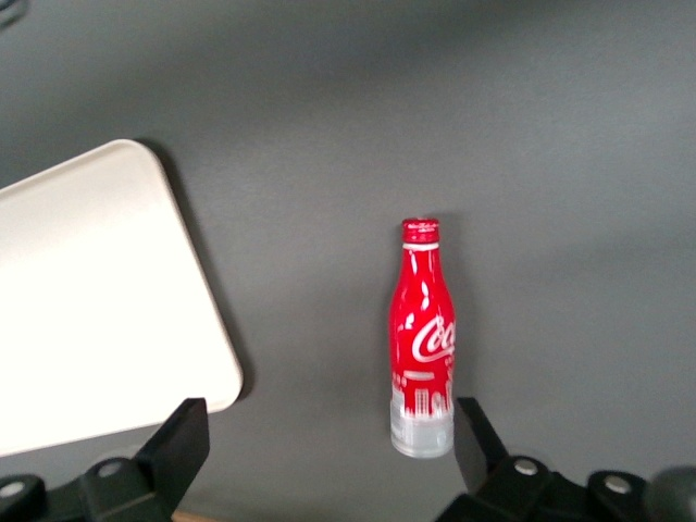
Could you tell me how far apart the coke bottle located at (423,343) and pixel (423,159) really are? A rough figure will do. Don't use digits.
Answer:
Fourteen centimetres
Let me check the distance from pixel (392,468) to pixel (106,300). A rough figure will do. Don't use digits.
Answer:
Thirty-one centimetres
What distance is there between pixel (388,404) and the tray located at (99,295)? A rough figure will do. Don't use digits.
Answer:
Twenty-nine centimetres
